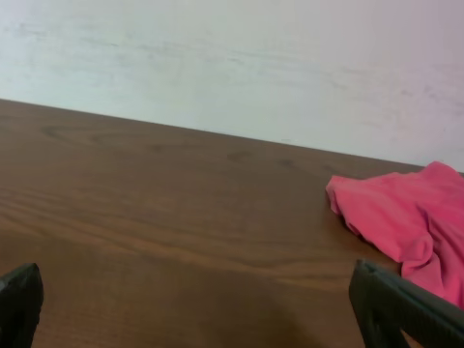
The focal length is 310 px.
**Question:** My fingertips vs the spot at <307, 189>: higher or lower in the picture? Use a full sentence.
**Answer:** In the picture, the fingertips appear lower than the spot at <307, 189>.

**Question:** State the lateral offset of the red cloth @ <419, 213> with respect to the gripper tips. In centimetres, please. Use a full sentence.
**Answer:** The TCP must translate sideways to align with the red cloth @ <419, 213>, by 30.3 centimetres right.

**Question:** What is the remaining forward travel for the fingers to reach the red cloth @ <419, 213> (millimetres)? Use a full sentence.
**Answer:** For the fingertips to be even with the red cloth @ <419, 213>, the arm must advance 291 millimetres.

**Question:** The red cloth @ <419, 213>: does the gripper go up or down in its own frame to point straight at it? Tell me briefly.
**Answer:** Move down.

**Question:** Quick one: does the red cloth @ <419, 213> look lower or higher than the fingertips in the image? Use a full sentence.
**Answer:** In the image, the red cloth @ <419, 213> appears higher than the fingertips.

